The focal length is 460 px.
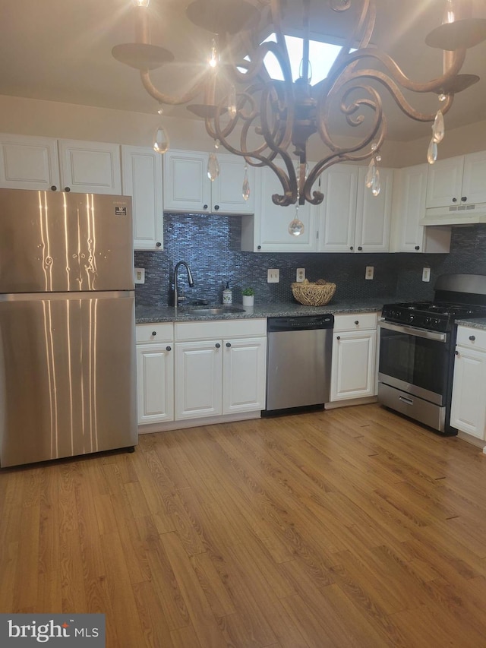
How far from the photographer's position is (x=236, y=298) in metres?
4.10

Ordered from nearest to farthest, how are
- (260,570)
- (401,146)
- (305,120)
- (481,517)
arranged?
(305,120)
(260,570)
(481,517)
(401,146)

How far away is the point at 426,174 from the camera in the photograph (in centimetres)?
389

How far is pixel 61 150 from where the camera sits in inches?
123

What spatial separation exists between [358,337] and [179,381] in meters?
1.59

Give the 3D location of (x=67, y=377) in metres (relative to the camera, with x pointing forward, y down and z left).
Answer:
(2.93, 0.34, 1.11)

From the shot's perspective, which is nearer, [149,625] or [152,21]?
[149,625]

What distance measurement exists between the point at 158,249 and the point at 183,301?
57cm

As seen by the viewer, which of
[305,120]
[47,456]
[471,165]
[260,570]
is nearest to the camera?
[305,120]

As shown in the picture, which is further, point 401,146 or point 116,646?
point 401,146

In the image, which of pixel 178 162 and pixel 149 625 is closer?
pixel 149 625

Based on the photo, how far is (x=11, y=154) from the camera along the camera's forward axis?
9.88ft

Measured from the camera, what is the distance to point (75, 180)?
10.4 ft

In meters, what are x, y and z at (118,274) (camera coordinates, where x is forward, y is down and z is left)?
(2.96, -0.32, 0.80)

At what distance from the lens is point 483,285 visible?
373 cm

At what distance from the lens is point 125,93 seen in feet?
10.3

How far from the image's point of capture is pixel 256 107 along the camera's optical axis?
1.51 m

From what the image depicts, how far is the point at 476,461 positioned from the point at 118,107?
357cm

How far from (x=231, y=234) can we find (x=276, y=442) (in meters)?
1.79

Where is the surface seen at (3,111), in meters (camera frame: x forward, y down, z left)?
(3.25, -1.49, 1.68)

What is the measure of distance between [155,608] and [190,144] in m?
3.22

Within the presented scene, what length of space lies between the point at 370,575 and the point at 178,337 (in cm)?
198

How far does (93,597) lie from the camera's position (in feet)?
6.08
